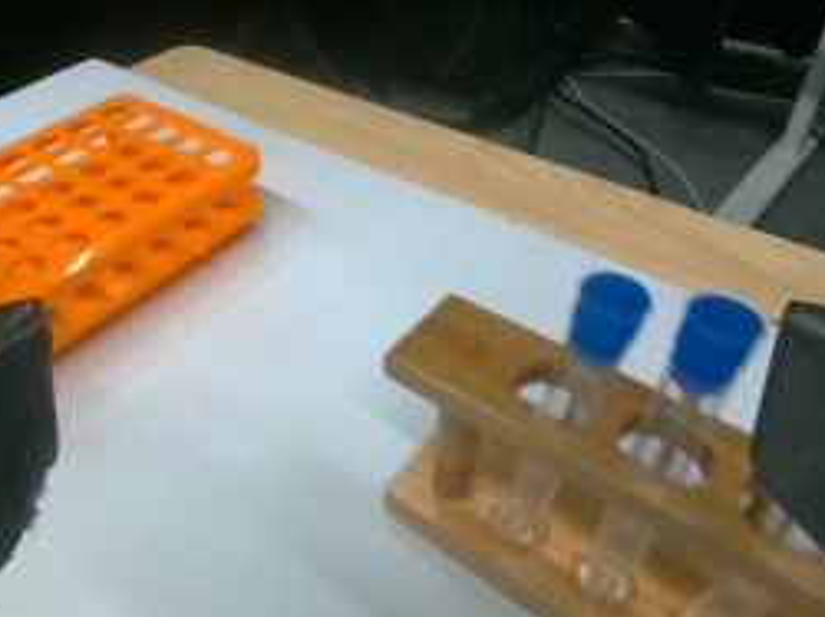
Let's figure out how wide the blue cap at (608, 311) is. (in m)
0.013
What's the distance between the blue cap at (608, 311) and the orange rack at (84, 212) in m?
0.259
Report the longest visible dimension of the blue cap at (608, 311). (in m)
0.022
What's the distance to the blue cap at (608, 311) from the camera position in m?
0.160
